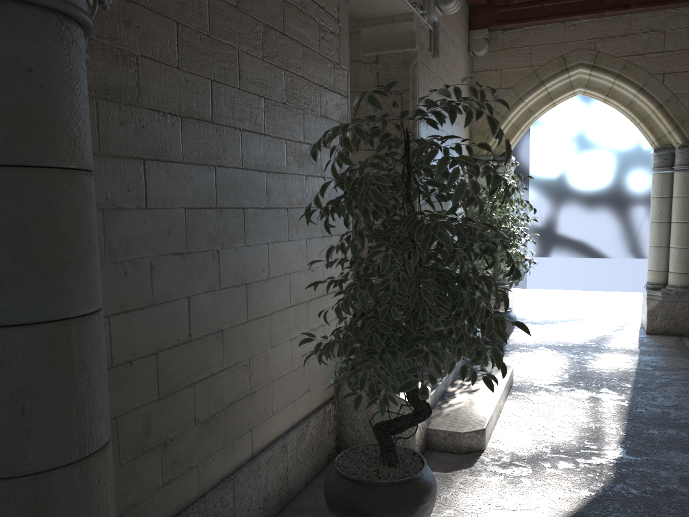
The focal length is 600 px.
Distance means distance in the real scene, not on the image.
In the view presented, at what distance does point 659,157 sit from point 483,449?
13.1ft

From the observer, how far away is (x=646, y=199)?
7.20m

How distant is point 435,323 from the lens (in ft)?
5.88

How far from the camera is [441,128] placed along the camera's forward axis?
4.90 meters

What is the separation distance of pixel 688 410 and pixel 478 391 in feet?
4.09

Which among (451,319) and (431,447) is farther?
(431,447)

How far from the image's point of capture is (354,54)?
4.23 metres

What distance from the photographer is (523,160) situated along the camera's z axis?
7.68 metres

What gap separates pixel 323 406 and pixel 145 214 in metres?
1.46

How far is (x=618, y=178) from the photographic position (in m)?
7.29

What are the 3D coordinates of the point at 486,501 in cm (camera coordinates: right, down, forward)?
(59, 90, 249)

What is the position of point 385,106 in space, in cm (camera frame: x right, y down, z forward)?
(30, -129, 428)

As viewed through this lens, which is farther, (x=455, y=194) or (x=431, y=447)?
(x=431, y=447)

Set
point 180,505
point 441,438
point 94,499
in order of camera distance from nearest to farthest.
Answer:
point 94,499, point 180,505, point 441,438

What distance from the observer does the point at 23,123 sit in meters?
0.86

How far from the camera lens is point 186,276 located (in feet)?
6.00

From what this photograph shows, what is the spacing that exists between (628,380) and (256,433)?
3.03 metres

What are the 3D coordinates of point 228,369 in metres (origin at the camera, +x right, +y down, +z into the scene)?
(-0.40, 0.29, 2.07)

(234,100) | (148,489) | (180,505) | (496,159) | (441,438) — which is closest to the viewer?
(148,489)

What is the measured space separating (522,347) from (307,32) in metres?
3.55

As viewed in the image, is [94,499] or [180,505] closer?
[94,499]

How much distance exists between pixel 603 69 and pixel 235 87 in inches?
184

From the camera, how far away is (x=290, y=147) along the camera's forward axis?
2.44 meters
